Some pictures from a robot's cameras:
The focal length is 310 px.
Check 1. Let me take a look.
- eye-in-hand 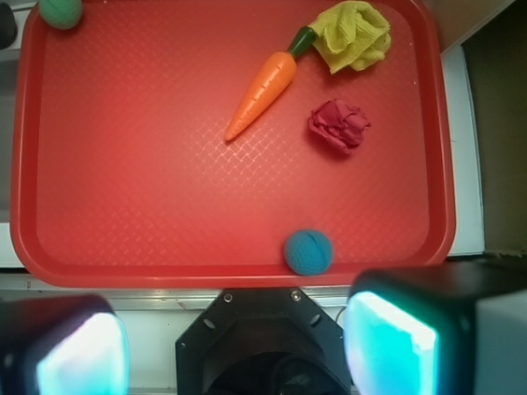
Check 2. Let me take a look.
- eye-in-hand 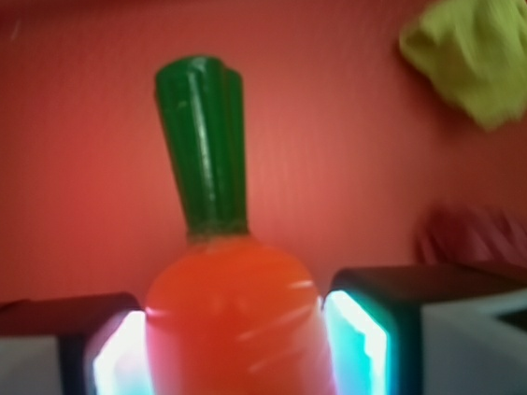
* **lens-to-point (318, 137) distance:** 16.3 cm.
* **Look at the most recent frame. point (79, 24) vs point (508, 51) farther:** Point (79, 24).
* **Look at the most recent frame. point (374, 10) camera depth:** 16.7 cm.
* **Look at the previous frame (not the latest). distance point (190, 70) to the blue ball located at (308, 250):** 20.3 cm.
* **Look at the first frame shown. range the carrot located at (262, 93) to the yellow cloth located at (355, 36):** 9.4 cm.
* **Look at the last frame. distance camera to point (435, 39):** 14.0 cm.
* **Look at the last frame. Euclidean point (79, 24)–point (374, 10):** 16.3 cm.
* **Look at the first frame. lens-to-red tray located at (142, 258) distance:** 27.6 cm.
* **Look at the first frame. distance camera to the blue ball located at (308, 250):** 26.2 cm.
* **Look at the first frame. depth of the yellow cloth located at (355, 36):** 27.2 cm.
